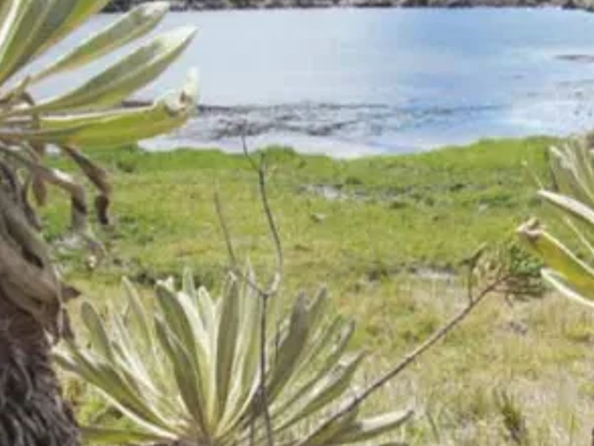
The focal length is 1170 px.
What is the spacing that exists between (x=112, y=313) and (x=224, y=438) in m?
0.34

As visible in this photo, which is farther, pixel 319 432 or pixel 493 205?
pixel 493 205

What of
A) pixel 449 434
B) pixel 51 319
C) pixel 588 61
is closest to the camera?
pixel 51 319

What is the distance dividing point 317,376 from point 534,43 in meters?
68.6

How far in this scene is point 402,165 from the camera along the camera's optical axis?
2168 centimetres

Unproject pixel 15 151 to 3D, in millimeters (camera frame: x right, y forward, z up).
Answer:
(-315, 1314, 81)

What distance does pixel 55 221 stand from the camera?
49.6 feet

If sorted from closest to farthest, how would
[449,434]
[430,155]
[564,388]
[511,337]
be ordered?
1. [449,434]
2. [564,388]
3. [511,337]
4. [430,155]

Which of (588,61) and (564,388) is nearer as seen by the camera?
(564,388)

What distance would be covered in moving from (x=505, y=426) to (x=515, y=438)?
0.25 m

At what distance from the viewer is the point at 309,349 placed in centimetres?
173

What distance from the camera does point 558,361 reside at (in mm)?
7868

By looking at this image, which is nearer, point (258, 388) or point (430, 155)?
point (258, 388)

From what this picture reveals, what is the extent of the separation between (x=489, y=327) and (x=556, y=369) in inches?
76.6

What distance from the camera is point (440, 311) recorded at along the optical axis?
10043 mm

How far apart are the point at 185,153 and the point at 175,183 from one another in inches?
155

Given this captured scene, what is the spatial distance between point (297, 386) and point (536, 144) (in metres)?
20.8

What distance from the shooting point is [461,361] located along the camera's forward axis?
787 centimetres

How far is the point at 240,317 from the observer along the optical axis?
5.89ft

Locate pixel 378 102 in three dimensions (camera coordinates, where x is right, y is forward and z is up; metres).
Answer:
(2.62, 37.57, 3.89)

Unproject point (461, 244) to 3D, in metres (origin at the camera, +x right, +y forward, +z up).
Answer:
(1.94, 13.82, -0.25)

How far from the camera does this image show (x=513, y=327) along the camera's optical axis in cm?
919

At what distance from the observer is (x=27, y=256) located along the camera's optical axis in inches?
50.2
